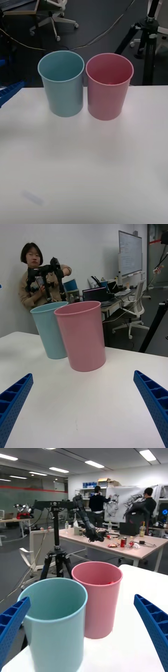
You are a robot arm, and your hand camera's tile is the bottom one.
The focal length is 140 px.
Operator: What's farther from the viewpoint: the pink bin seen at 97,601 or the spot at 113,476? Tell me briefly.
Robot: The spot at 113,476 is more distant.
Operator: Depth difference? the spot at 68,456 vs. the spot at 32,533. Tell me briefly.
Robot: Depth difference is 3.38 m.
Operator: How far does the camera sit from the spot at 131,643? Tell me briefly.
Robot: It's roughly 0.45 m from the lens.
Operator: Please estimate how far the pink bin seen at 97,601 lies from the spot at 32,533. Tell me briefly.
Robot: They're about 1.56 m apart.
